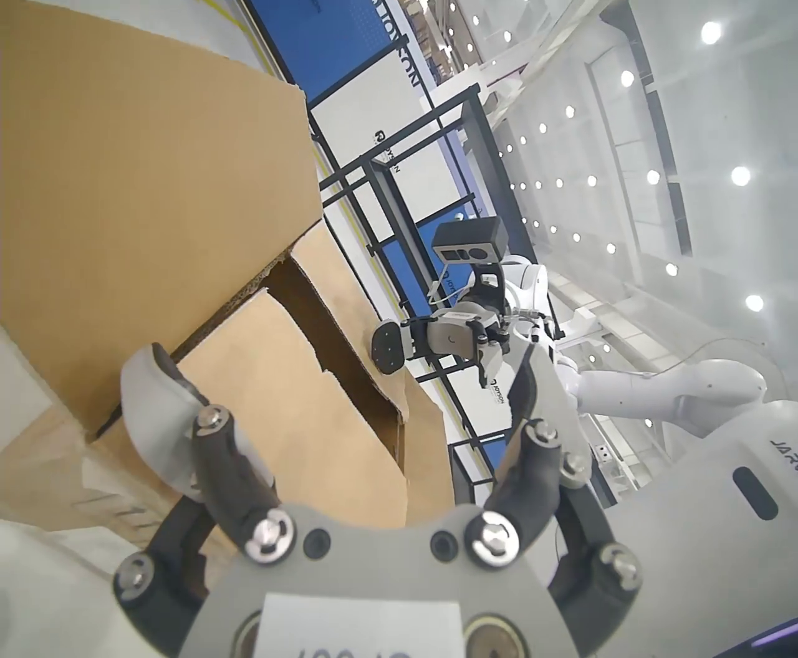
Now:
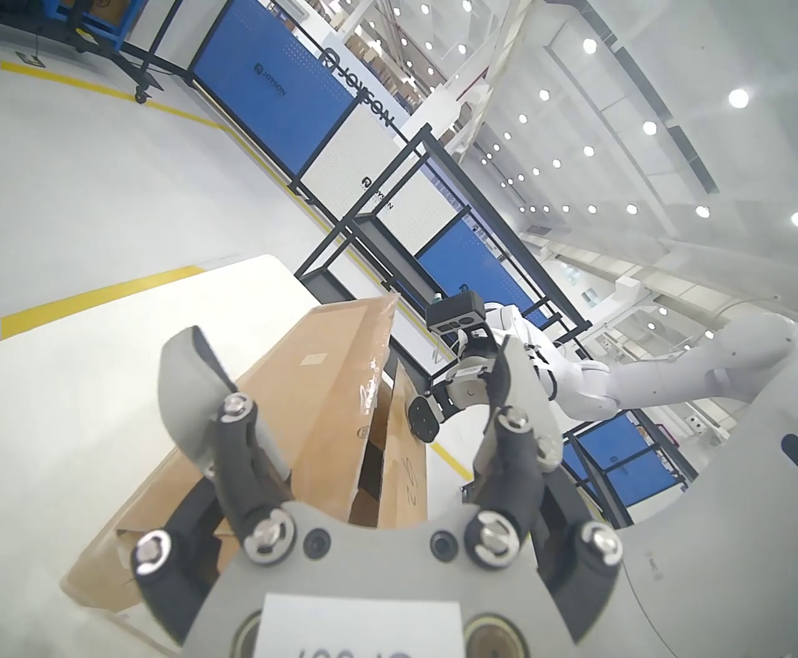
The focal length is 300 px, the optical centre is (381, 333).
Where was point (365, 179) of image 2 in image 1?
[379, 133]
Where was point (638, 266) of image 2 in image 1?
[599, 302]
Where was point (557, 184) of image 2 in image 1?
[553, 203]
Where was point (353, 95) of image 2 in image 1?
[391, 38]
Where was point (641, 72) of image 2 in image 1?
[663, 121]
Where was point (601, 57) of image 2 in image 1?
[634, 93]
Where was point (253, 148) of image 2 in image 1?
[267, 60]
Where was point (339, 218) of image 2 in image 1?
[341, 165]
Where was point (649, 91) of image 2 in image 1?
[664, 141]
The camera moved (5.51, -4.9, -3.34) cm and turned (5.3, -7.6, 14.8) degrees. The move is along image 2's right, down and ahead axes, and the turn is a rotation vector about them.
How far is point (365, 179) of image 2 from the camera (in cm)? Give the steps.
In image 1: (379, 133)
Lens distortion: small
Without the rotation = (379, 133) rotated by (-5.3, 7.6, -14.8) degrees = (373, 173)
Parallax in x = 373 - 365 = 8 px, too small to triangulate
Depth by eye ~ 280.2 cm
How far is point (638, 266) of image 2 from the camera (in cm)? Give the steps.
In image 1: (599, 302)
Lens distortion: too large to triangulate
Depth by eye ~ 518.8 cm
